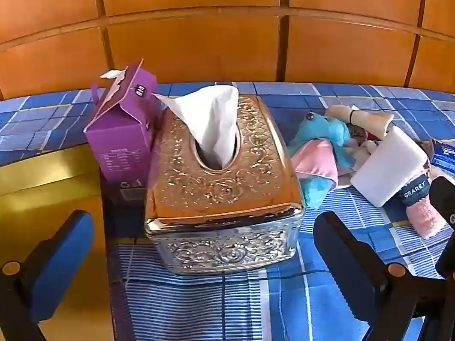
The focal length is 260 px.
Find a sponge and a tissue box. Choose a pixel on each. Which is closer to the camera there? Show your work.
Sponge: at (390, 167), depth ≈ 25.0 cm
Tissue box: at (225, 182), depth ≈ 19.1 cm
Compare the depths: 19.1 < 25.0
Closer to the camera: tissue box
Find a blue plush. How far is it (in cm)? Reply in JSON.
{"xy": [323, 135], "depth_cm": 32.0}
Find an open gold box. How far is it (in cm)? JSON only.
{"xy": [25, 212], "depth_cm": 29.6}
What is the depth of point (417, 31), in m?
0.477
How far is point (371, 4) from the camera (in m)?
0.457
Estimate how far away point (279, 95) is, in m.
0.505
